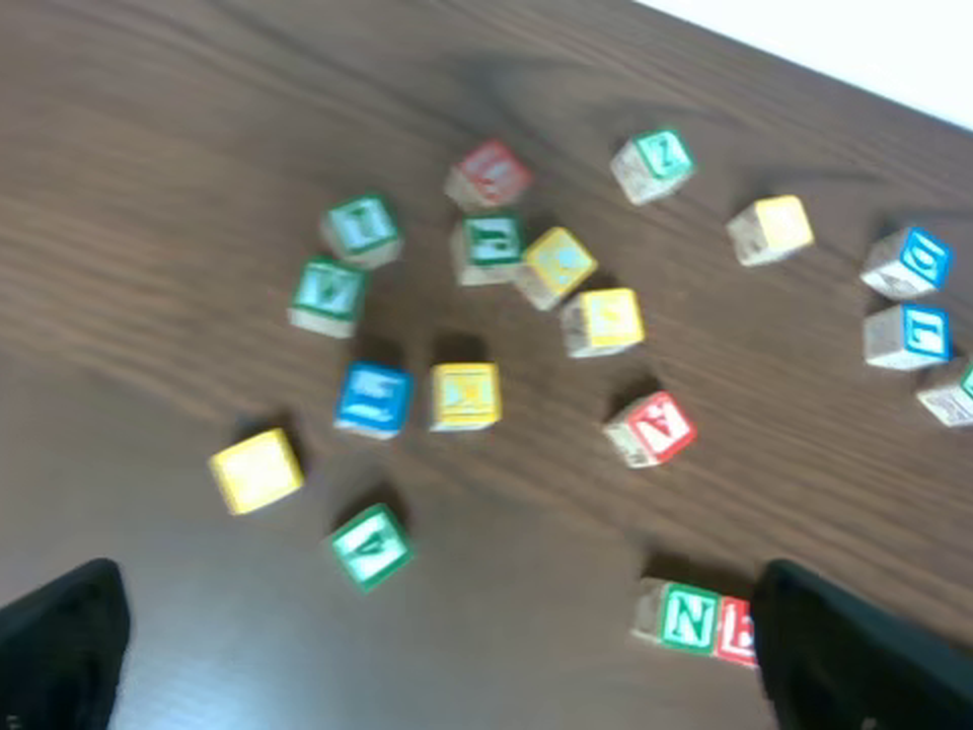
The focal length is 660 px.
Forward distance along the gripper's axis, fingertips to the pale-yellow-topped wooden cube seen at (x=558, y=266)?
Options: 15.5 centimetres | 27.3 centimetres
27.3 centimetres

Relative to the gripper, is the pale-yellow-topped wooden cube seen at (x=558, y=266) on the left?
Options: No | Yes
No

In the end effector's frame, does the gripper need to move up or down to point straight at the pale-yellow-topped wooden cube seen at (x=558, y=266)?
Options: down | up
down

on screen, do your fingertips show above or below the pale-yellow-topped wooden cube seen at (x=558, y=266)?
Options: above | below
below

